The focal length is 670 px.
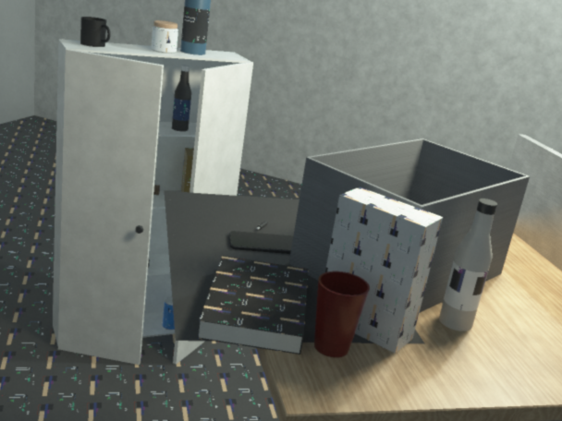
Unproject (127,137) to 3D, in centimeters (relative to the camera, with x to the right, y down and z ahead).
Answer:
(-49.5, -23.7, 217.8)

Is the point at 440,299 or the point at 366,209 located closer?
the point at 366,209

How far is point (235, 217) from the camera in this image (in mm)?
1498

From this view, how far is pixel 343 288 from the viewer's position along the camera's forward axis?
1.059 m

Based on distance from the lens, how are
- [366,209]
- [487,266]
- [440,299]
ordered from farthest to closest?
[440,299], [487,266], [366,209]

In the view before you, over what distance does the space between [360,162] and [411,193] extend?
0.234 meters

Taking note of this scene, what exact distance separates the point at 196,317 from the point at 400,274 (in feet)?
1.093

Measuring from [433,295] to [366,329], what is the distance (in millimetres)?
191

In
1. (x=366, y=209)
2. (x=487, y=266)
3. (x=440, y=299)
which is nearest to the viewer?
(x=366, y=209)

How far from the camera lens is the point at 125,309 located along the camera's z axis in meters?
2.408

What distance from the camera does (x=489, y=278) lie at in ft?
4.519

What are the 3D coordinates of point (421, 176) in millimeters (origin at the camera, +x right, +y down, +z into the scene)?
(316, -76, 1513)

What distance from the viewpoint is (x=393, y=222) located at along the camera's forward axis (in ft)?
3.347

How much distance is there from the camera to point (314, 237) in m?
1.257

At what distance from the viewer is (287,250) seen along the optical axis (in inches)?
53.41

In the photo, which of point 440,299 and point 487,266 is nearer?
point 487,266

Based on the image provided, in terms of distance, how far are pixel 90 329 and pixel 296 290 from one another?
151.5 centimetres

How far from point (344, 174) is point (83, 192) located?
1.332 m

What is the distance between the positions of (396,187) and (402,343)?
1.592ft

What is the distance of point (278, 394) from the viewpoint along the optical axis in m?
0.936

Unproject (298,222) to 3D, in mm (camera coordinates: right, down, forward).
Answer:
(33, 22, 1282)

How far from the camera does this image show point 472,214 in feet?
3.986
